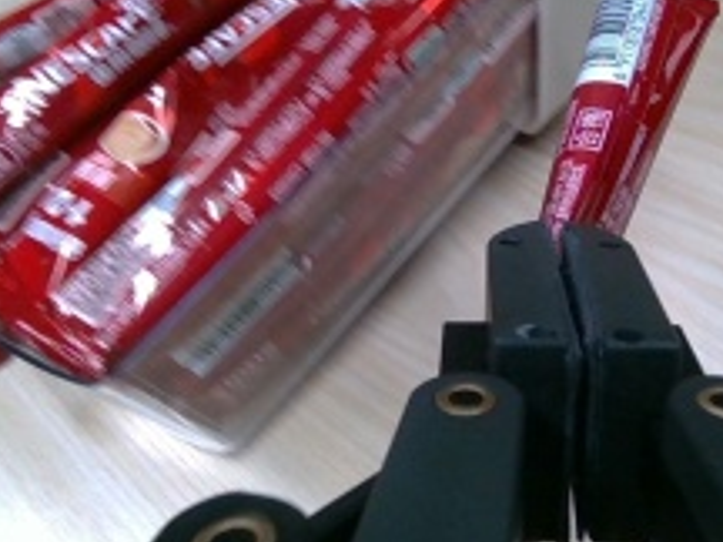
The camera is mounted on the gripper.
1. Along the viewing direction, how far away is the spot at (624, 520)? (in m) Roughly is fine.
0.08 m
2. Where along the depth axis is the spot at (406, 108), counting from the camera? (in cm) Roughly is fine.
18 cm
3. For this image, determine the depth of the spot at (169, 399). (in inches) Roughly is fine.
7 in
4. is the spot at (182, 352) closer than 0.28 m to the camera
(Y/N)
Y
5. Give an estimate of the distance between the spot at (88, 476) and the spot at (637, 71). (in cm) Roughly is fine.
17 cm
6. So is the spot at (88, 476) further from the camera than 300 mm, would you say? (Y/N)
N
